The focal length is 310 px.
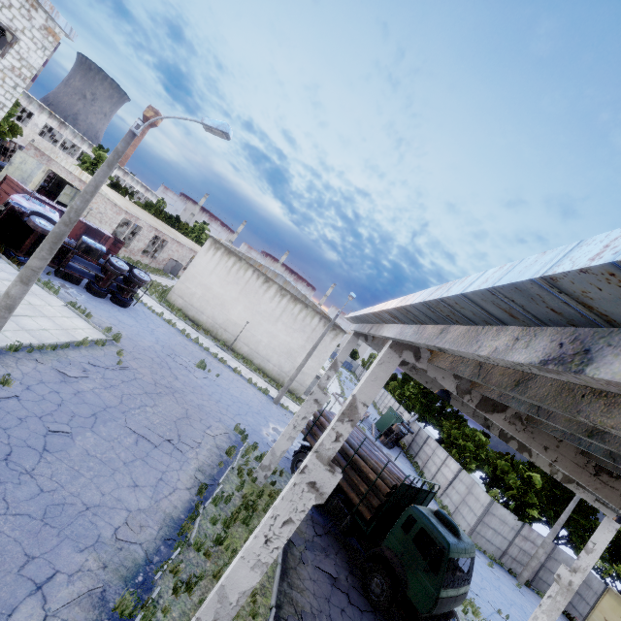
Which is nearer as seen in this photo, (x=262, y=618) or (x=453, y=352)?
(x=453, y=352)

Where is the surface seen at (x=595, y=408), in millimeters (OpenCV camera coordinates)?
(2361, 808, 2574)

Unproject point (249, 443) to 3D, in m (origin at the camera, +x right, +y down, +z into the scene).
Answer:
(-3.13, 6.90, 16.05)

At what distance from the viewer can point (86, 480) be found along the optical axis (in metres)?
8.45

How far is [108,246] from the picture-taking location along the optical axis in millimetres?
25000

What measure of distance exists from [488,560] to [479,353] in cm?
3036

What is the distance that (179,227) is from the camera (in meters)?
74.4

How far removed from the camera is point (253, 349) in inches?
1185

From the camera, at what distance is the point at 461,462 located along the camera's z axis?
34.9 m

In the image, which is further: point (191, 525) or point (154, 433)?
point (154, 433)

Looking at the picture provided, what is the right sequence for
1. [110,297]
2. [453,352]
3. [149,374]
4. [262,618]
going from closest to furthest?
[453,352], [262,618], [149,374], [110,297]

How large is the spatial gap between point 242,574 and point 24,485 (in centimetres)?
559

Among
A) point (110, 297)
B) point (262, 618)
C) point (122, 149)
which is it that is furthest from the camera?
point (110, 297)

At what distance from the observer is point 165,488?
391 inches

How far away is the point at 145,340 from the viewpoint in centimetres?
1936

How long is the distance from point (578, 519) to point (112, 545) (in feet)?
110

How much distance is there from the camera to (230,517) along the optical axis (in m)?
10.2

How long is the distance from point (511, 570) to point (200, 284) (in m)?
35.7

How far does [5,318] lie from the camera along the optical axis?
907 centimetres

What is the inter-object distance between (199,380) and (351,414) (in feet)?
49.1

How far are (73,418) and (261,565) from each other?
310 inches

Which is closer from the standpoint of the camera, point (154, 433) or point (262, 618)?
point (262, 618)

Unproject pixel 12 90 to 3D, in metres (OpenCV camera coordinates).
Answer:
(-12.70, -9.36, 13.22)
